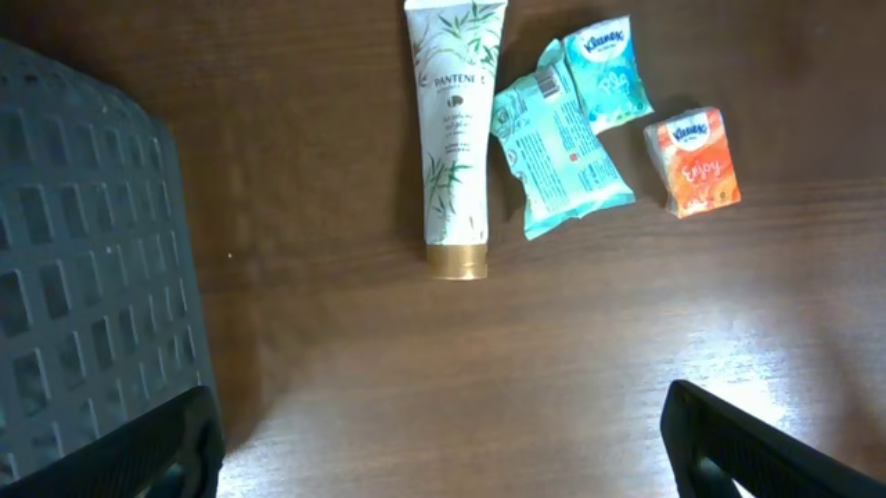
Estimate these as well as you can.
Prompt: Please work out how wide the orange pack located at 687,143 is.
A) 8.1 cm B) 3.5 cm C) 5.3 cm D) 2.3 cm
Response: C

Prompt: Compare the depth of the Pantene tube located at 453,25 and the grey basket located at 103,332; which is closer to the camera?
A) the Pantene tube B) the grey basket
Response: B

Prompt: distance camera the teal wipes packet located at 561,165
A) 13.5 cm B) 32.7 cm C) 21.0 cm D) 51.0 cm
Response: B

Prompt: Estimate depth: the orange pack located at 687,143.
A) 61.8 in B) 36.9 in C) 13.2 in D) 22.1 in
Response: C

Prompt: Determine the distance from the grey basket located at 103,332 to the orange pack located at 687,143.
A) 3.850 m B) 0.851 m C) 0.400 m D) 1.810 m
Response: C

